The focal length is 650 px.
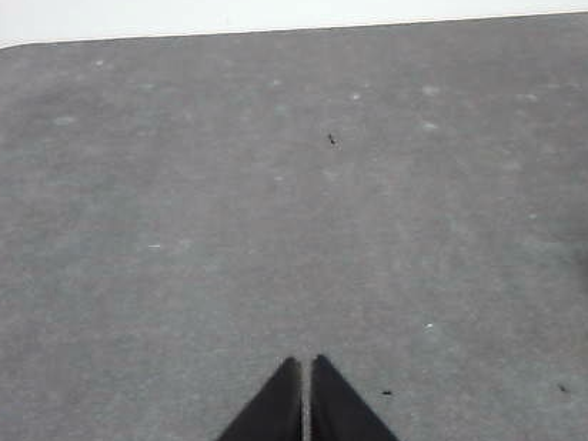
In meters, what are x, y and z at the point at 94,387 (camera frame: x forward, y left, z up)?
(0.282, 0.086, -0.072)

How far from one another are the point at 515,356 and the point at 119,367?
176 millimetres

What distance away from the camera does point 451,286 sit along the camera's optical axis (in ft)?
1.074

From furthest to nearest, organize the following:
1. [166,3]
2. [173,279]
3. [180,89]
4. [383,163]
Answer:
[166,3] → [180,89] → [383,163] → [173,279]

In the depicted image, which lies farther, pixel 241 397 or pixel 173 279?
pixel 173 279

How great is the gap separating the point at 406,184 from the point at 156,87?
268 millimetres

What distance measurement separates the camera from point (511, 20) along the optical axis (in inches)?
27.01

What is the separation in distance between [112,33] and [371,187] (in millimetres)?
408

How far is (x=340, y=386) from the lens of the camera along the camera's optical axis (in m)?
0.107

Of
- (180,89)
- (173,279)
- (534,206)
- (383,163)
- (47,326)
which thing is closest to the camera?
(47,326)

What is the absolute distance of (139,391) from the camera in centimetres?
28.0

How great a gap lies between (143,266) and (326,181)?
133mm

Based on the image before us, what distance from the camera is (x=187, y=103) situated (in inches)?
21.32

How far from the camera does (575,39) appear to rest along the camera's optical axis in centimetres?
63.0

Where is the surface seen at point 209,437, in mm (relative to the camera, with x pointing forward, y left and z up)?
(257, 33, -86)

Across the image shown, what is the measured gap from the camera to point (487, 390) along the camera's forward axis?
0.269 m

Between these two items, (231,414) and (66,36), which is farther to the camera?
(66,36)

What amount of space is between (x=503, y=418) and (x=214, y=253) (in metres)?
0.175

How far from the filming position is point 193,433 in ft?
0.852

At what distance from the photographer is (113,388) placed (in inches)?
11.07

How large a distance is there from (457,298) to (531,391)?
63 mm

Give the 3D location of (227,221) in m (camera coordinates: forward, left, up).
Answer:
(0.387, 0.040, -0.001)

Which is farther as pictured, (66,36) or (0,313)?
(66,36)
